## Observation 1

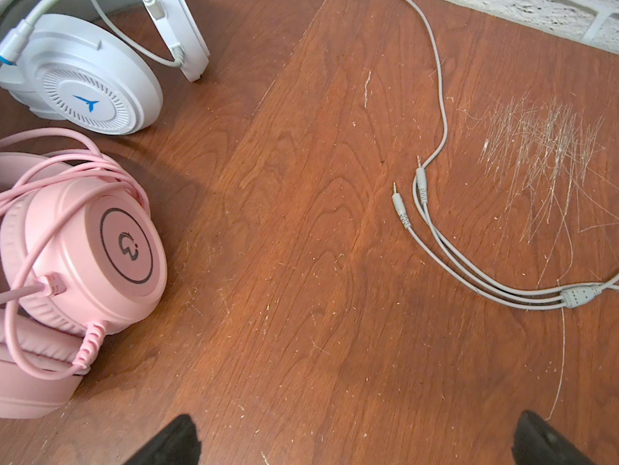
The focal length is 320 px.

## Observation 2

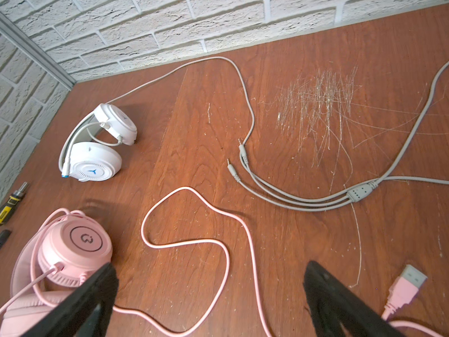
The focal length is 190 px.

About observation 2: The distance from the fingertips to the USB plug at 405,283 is 9.3 inches.
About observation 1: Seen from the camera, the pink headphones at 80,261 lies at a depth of 7.2 inches.
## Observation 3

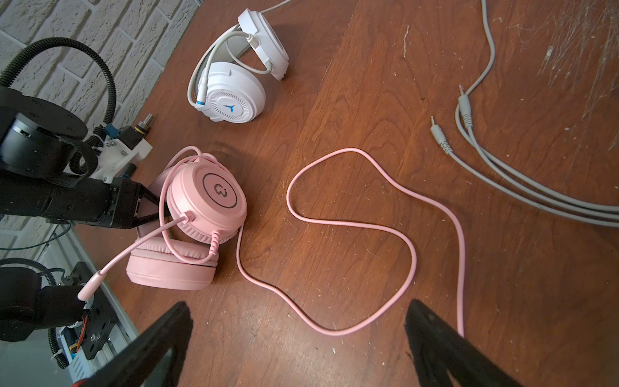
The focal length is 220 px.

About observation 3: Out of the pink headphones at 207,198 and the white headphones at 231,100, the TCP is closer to the pink headphones.
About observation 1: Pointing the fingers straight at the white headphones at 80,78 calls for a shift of 8.4 inches to the left and 3.4 inches up.
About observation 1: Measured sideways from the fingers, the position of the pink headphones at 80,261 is 6.1 inches to the left.
